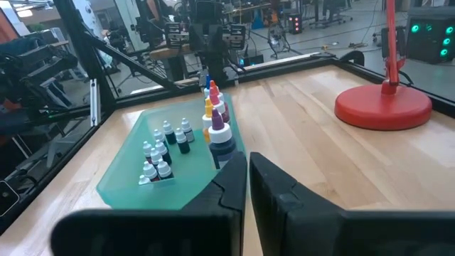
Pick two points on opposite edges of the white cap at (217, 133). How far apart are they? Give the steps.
Physical size ≈ 2.6 cm
Edge pixels: (209, 136), (230, 131)
Size in the image = √((230 - 209)² + (136 - 131)²) = 22 px
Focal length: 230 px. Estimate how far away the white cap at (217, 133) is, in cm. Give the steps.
Depth = focal length · physical size / size in the image = 230 · 2.6 / 22 = 27.2 cm
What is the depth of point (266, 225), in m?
0.075
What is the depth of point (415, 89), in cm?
41.9
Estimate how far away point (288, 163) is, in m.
0.345
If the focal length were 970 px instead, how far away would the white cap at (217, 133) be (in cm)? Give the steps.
Depth = focal length · physical size / size in the image = 970 · 2.6 / 22 = 114.6 cm
